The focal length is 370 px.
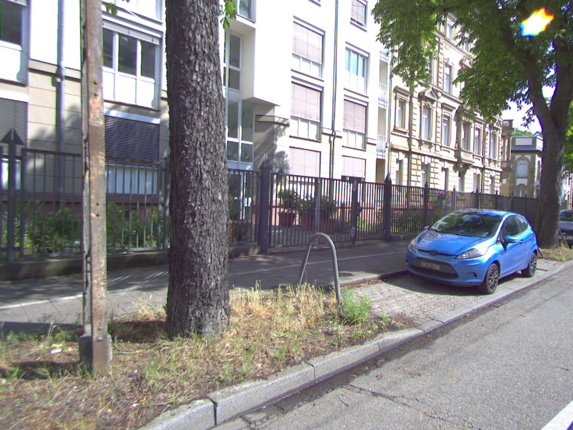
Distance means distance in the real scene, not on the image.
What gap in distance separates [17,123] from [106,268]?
6843 millimetres

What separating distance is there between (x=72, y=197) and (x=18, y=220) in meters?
2.82

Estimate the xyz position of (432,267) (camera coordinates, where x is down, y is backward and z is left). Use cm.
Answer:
(94, -678, -271)

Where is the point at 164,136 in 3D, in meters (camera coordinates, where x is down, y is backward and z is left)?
(-2.70, -13.61, 4.35)

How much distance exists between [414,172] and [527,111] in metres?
13.0

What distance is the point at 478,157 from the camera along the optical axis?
3158 cm

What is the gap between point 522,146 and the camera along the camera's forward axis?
4280 centimetres

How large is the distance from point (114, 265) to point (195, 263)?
1.49m

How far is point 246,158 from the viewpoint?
55.2ft

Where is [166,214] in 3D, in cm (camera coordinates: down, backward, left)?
(-1, -1362, 427)

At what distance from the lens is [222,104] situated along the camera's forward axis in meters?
3.67

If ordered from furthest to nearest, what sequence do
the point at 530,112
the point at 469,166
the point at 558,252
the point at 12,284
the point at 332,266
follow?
the point at 469,166 → the point at 530,112 → the point at 558,252 → the point at 332,266 → the point at 12,284

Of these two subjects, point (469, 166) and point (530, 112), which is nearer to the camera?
point (530, 112)

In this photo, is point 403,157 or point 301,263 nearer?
point 301,263

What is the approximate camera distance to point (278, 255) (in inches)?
351

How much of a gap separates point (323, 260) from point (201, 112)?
18.4 ft

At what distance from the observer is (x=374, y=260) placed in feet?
29.0

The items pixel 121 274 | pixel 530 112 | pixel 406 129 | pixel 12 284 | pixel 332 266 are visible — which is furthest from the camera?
pixel 406 129

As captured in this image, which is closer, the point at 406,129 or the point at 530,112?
the point at 530,112

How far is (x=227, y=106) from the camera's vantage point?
3781 mm

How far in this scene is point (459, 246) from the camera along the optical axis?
6.63 m

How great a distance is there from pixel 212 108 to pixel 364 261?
594 cm

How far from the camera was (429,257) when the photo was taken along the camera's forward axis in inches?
270
